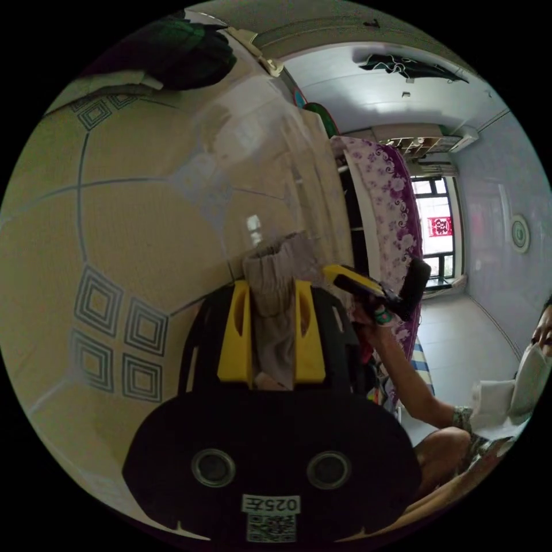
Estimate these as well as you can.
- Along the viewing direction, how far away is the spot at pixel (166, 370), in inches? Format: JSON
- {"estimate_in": 3.4}
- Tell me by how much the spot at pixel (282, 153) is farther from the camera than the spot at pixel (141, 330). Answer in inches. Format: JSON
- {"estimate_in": 8.6}
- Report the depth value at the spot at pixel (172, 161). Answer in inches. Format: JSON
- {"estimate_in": 3.7}
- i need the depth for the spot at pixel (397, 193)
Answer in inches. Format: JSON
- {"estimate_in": 25.4}
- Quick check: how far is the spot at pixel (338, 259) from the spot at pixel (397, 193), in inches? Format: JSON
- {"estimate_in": 19.9}
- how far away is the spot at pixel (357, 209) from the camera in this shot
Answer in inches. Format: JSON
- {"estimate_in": 32.6}
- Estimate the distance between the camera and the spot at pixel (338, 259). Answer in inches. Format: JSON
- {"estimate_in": 29.9}
